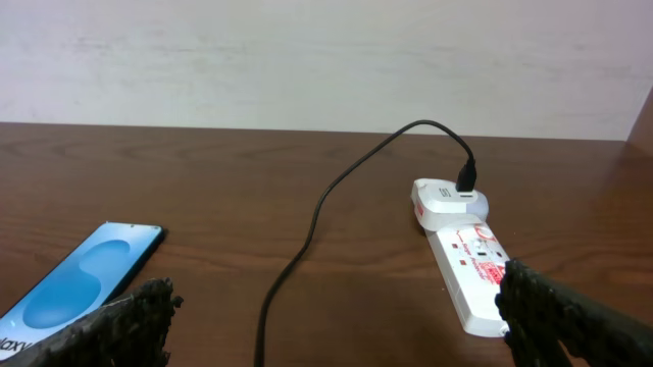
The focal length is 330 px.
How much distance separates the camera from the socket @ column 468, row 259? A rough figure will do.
~31 centimeters
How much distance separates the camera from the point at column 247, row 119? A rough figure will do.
~62 centimeters
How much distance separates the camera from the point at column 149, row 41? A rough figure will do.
~55 centimeters
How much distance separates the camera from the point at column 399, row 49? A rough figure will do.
~55 centimeters
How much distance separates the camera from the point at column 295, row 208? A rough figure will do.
~41 centimeters
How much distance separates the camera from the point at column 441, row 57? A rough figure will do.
~55 centimeters
